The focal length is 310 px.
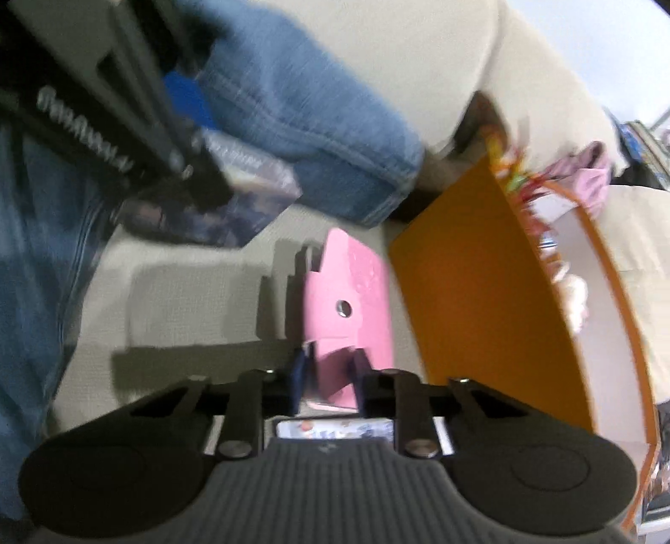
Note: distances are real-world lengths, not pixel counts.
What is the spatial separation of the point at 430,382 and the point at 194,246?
19.3cm

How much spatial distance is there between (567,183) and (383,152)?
413 mm

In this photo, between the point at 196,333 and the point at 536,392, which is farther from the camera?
the point at 196,333

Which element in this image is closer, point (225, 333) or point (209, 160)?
point (209, 160)

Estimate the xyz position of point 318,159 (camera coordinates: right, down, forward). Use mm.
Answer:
(-11, -76, 205)

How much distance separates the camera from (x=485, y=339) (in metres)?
0.176

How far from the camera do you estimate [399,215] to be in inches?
11.59

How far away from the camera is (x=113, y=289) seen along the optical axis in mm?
164

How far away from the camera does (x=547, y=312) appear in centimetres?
13.9

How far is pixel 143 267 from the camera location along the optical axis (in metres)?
0.180

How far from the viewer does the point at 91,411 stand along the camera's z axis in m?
0.127

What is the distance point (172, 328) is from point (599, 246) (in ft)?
1.310

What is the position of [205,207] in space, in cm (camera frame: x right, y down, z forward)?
(-6.1, -3.1, 14.1)

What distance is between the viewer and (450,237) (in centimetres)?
20.1

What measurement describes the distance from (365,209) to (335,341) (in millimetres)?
138

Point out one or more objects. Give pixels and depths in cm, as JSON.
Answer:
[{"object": "orange box", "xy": [484, 301], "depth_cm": 17.7}, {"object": "pink snap case", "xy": [348, 305], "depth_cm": 16.5}]

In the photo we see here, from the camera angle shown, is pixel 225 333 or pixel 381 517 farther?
pixel 225 333

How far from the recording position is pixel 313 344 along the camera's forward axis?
0.463ft
